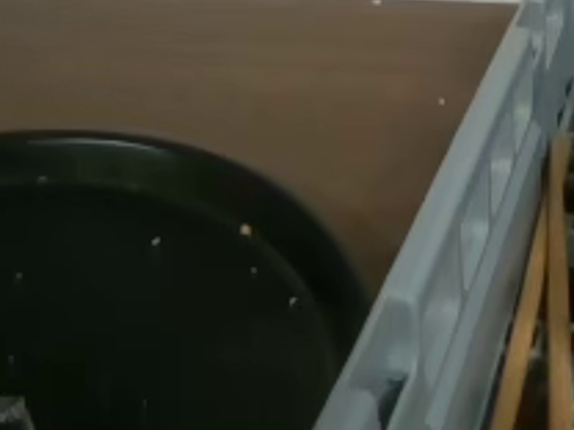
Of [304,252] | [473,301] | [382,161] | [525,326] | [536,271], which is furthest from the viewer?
[382,161]

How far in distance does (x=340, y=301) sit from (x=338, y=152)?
0.134m

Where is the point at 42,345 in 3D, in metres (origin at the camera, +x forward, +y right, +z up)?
(0.376, -0.091, -0.049)

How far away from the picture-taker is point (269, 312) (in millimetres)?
370

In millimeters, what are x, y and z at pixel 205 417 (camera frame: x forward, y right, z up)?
(333, -26, -70)

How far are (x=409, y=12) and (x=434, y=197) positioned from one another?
1.278ft

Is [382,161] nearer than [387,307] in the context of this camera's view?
No

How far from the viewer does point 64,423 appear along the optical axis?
0.342 meters

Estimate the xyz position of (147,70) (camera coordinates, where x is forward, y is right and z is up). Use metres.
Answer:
(0.580, -0.084, 0.091)

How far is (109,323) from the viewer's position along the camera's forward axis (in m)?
0.380

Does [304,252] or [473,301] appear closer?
[473,301]

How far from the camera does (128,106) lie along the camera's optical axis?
544mm

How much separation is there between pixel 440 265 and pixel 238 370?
0.430 ft

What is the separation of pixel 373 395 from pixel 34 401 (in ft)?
0.623

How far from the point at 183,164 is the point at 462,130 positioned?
0.193m

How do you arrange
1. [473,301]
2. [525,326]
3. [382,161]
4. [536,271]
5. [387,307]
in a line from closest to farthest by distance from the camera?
[387,307] → [473,301] → [525,326] → [536,271] → [382,161]

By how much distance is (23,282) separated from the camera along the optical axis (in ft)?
1.344

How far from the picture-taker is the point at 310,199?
443mm

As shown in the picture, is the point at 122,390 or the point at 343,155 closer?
the point at 122,390

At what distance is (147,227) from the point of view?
429mm

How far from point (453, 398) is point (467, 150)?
73 mm

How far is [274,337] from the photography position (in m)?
0.360

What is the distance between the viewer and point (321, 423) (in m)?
0.191
